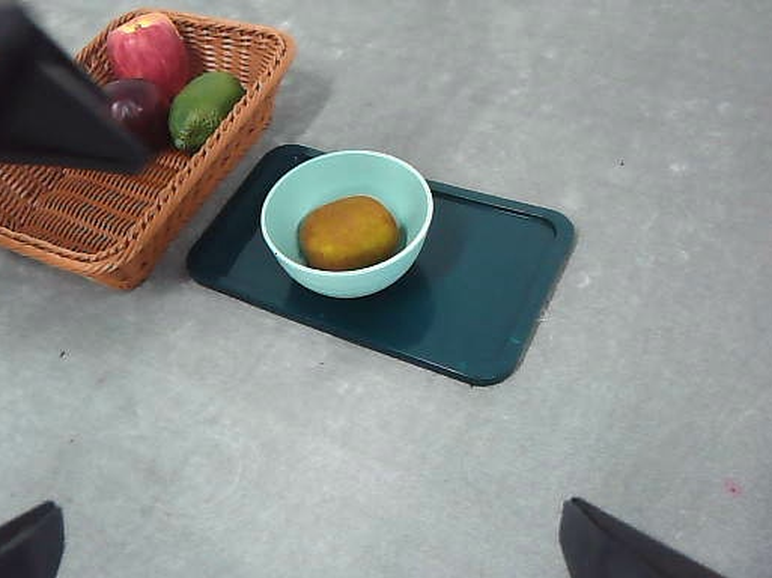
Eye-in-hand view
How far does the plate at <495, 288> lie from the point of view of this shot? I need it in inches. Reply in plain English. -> The camera is separated from the plate at <495, 288> by 19.2 inches.
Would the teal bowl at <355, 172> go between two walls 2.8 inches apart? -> No
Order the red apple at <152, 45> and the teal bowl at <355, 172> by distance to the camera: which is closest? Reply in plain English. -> Comparing how far the red apple at <152, 45> and the teal bowl at <355, 172> are from the camera, the nearer is the teal bowl.
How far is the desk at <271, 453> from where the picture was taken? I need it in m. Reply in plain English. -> From the viewpoint of this photo, the desk at <271, 453> is 0.442 meters away.
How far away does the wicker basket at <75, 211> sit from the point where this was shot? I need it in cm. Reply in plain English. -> From the lens, the wicker basket at <75, 211> is about 58.0 centimeters away.
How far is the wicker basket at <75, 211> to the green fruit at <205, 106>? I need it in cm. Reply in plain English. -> The direct distance between the wicker basket at <75, 211> and the green fruit at <205, 106> works out to 14.2 centimeters.
